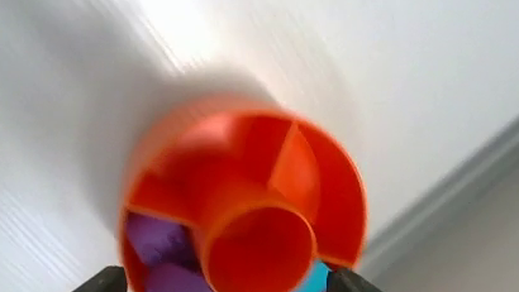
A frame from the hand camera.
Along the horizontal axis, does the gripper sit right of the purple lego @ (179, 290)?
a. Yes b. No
a. Yes
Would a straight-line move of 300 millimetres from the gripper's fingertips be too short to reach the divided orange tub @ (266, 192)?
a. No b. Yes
a. No
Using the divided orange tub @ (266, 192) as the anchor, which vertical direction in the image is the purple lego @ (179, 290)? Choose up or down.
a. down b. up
a. down
